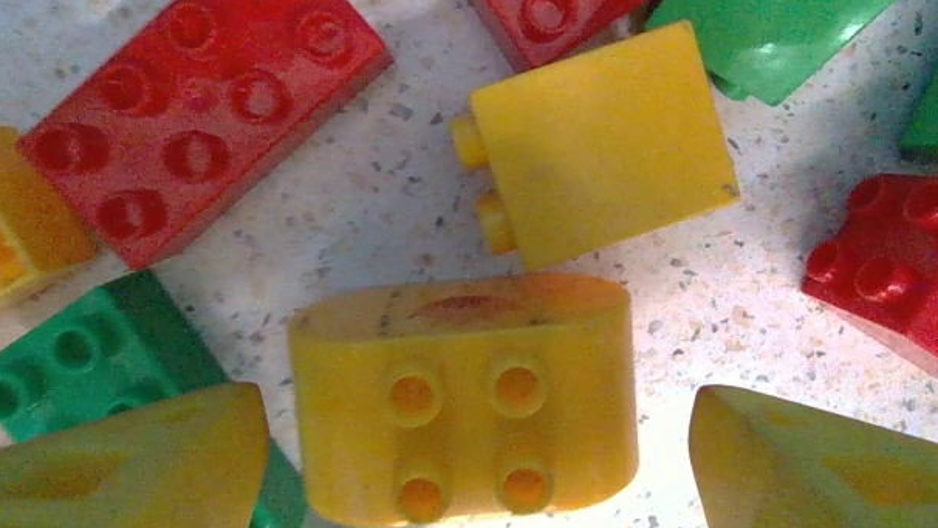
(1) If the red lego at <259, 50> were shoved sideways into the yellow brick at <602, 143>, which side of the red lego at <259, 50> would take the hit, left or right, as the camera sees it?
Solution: Right.
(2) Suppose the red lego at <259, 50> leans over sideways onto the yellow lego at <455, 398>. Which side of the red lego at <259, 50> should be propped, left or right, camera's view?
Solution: Right.
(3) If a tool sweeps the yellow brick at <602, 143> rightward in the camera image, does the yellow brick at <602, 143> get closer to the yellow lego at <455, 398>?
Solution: No.
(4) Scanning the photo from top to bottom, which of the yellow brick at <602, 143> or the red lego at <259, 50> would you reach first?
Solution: The red lego.
